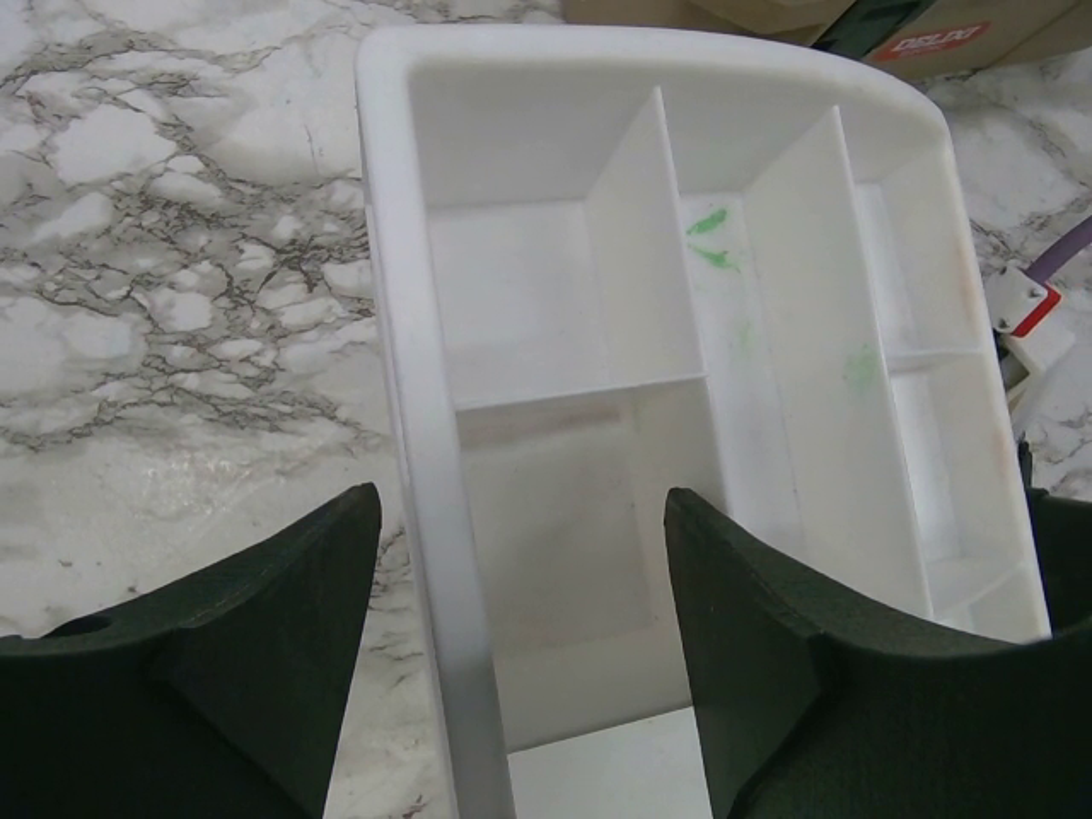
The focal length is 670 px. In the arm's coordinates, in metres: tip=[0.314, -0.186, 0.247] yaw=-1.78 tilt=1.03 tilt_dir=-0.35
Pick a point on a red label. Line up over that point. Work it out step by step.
Red label: pixel (949, 38)
Spot straight below the gripper: (502, 503)
Error right in the image ~ 0.293 m
Error up in the image ~ 0.282 m
Image right, in the arm's axes = (cos(yaw), sin(yaw)) = (cos(-1.78), sin(-1.78)) = (-0.208, -0.978)
Image up, in the arm's axes = (-sin(yaw), cos(yaw)) = (0.978, -0.208)
Move = error right * image right + error up * image up = 0.293 * (-0.208, -0.978) + 0.282 * (0.978, -0.208) = (0.215, -0.345) m
New position = tip + move = (0.314, -0.186) + (0.215, -0.345) = (0.529, -0.531) m
Distance to move = sqrt(0.215**2 + (-0.345)**2) = 0.407 m
Lined up before moving (within 0.02 m)? 0.407 >= 0.02, so no
